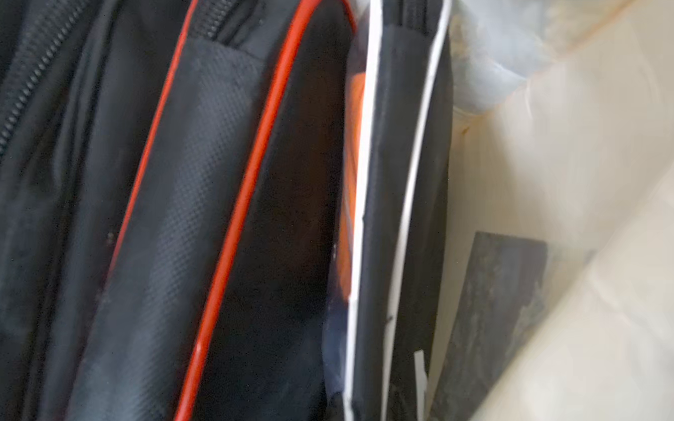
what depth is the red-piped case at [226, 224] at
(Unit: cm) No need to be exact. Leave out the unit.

8

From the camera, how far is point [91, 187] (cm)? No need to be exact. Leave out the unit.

9

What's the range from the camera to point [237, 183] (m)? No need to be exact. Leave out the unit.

0.08

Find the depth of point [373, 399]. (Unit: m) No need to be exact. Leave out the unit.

0.08

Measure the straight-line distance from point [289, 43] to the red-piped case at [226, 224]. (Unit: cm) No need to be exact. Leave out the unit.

4

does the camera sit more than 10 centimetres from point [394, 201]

No

